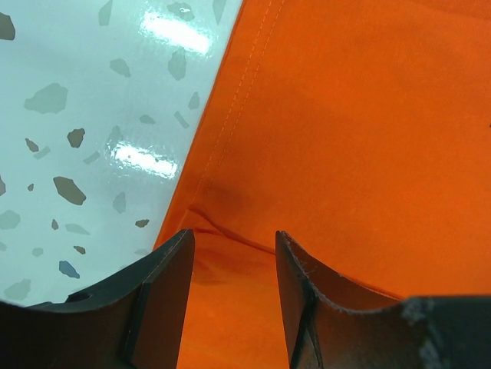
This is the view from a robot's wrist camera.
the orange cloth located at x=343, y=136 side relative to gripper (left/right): right
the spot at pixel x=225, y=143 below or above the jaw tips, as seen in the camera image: above
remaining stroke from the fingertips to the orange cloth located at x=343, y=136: 62mm
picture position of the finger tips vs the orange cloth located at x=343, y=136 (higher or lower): lower
